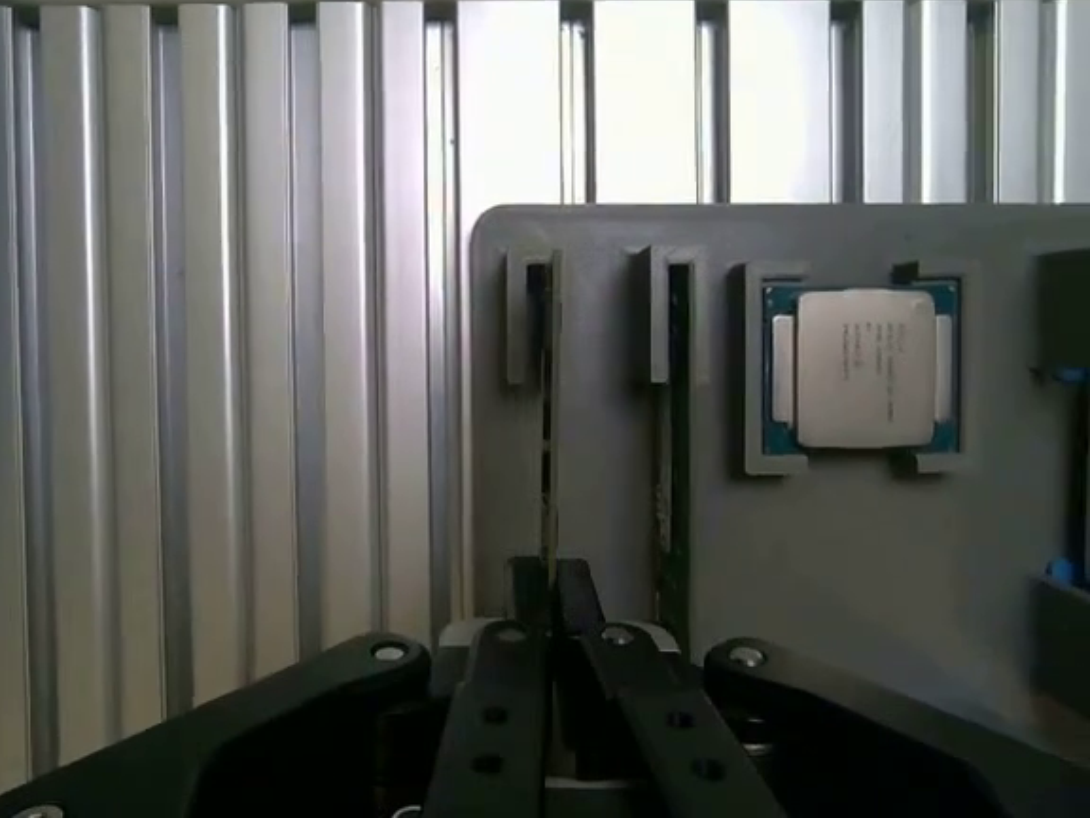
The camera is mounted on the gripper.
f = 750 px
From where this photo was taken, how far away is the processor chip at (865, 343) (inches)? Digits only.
7.7

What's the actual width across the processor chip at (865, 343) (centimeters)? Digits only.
3.9

